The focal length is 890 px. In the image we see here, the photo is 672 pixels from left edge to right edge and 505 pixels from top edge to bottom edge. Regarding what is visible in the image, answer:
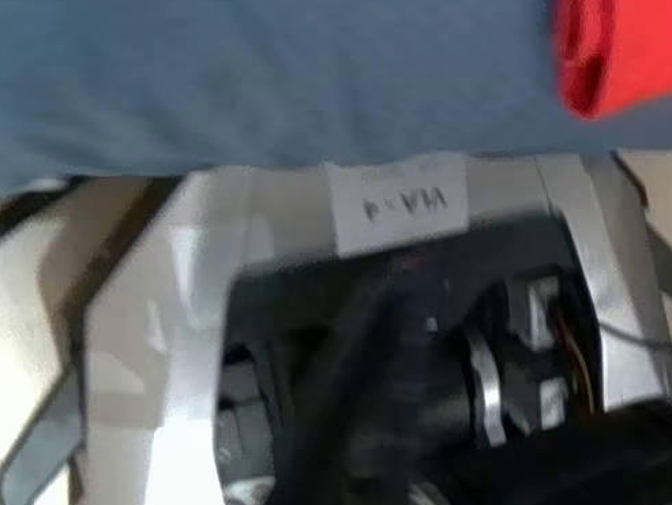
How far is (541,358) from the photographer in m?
0.757

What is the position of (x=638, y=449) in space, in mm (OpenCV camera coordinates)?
(159, 104, 447)

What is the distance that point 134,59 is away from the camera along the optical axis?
274mm

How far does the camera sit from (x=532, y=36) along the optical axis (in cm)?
29.1

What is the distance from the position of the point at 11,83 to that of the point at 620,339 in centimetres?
54.8

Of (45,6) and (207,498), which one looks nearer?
(45,6)

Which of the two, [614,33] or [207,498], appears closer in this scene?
[614,33]

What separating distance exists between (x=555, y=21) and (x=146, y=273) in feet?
1.209

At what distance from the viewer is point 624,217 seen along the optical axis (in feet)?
2.215

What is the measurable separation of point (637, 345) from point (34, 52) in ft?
1.848

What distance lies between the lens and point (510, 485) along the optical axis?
435 millimetres

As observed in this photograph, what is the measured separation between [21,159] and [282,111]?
0.082 metres

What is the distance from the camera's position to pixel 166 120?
11.86 inches

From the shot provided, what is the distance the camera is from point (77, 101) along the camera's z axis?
11.14 inches

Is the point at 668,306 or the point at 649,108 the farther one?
the point at 668,306

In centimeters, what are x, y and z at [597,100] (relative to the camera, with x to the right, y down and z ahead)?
(8.9, -5.2, 29.7)

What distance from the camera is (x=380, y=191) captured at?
0.609 meters

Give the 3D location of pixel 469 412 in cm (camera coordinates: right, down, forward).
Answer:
(11.0, 13.3, 72.8)

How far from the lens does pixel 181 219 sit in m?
0.590

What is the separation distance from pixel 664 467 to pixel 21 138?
0.308 m

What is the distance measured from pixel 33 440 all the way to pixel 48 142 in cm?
37.2
